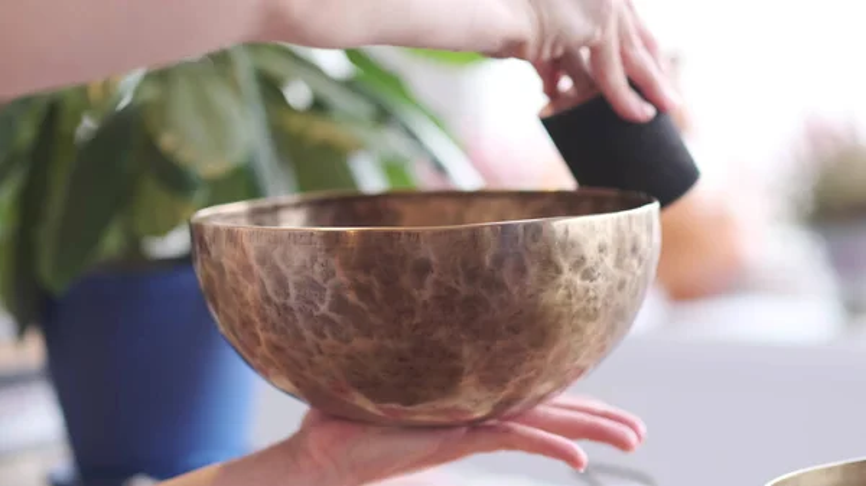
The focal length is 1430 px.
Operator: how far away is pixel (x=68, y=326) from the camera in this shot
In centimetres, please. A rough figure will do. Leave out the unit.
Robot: 96
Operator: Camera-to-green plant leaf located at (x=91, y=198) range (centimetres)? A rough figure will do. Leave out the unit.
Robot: 94
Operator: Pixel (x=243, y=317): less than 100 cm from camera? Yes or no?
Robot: yes
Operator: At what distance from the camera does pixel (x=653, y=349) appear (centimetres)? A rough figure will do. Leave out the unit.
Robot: 107
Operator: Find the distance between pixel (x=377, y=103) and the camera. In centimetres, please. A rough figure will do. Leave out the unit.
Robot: 105
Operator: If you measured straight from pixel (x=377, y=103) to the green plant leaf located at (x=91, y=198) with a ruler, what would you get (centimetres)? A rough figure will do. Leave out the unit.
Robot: 23
